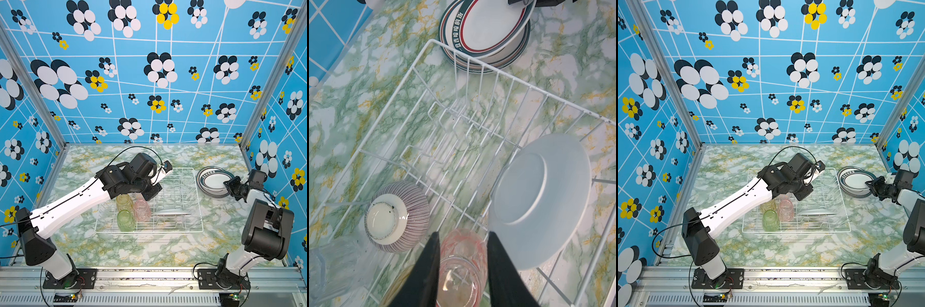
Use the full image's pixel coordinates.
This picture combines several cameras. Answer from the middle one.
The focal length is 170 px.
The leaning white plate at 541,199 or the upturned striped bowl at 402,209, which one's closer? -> the leaning white plate
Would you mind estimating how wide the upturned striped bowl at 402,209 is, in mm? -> approx. 100 mm
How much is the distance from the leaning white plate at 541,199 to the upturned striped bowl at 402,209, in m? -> approx. 0.201 m
